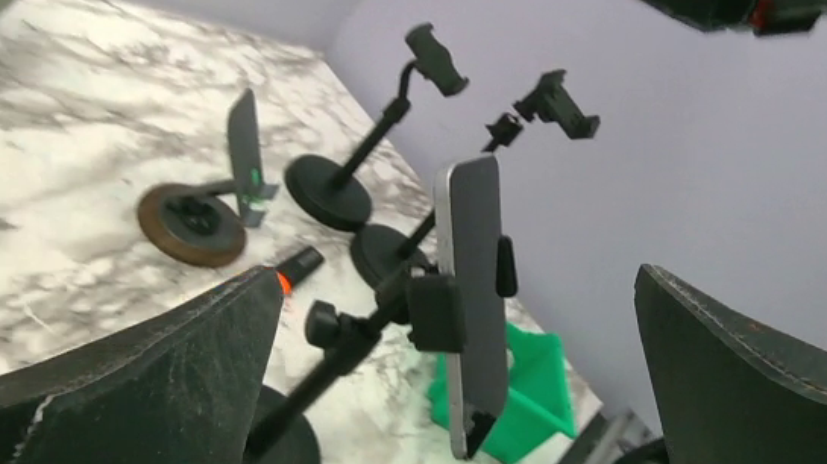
lateral correction for the brown disc: Left
tool tip to the phone near x=468, y=185: 5.2 in
